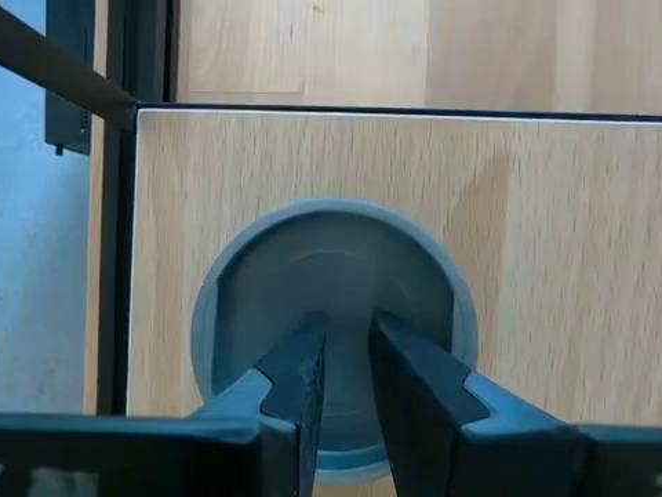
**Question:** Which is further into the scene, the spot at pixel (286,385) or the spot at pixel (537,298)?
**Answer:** the spot at pixel (537,298)

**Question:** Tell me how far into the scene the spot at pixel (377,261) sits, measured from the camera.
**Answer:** 108 mm

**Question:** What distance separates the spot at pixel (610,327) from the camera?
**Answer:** 125 mm

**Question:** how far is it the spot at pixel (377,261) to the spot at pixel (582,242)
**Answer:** 60 mm

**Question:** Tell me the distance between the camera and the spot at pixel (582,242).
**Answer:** 125 mm

